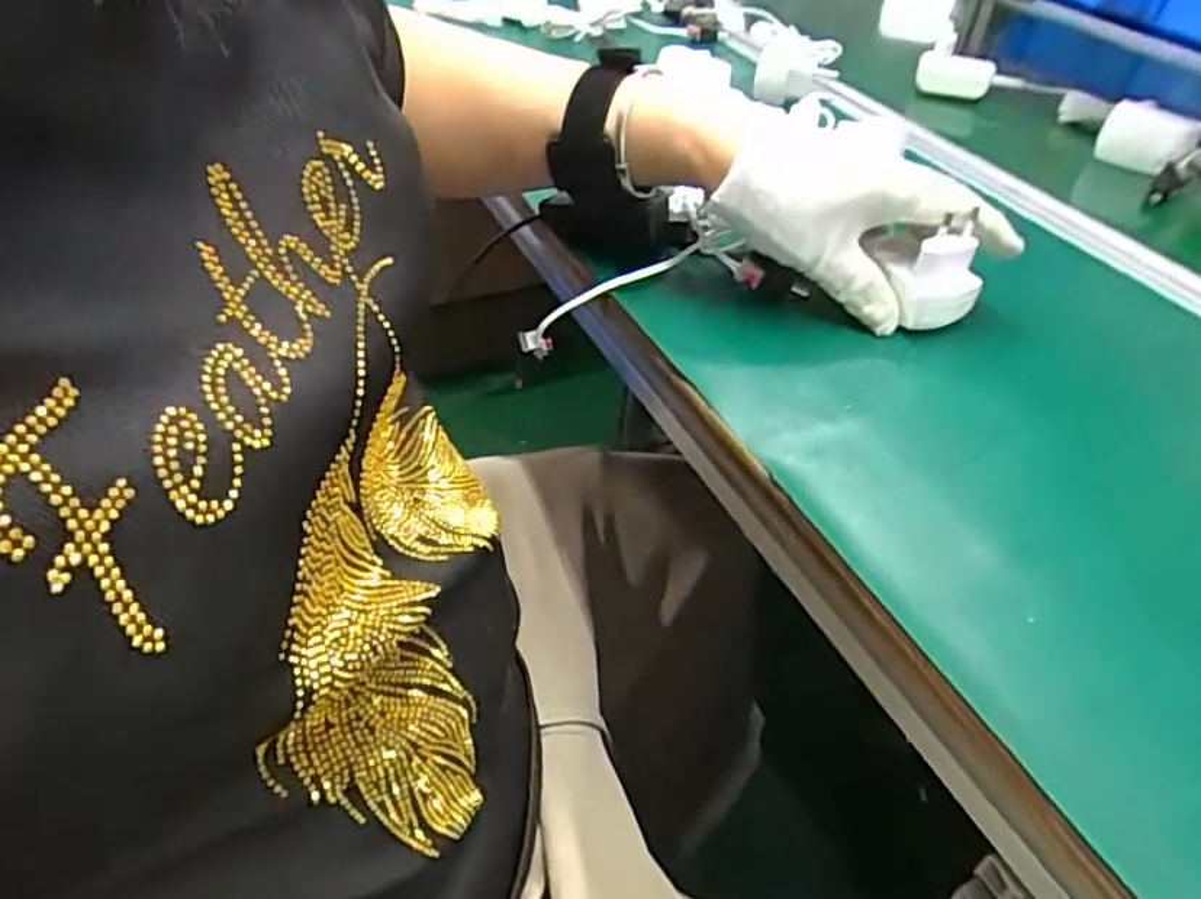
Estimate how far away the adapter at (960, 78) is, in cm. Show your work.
Edge pixels: (916, 68), (991, 84)
True span ≈ 6.6 cm
Span in pixels = √((991 − 916)² + (84 − 68)²) = 77 px
Focal length ≈ 820 px
Depth = focal length × true span ÷ span in pixels = 820 × 6.6 ÷ 77 = 70.3 cm
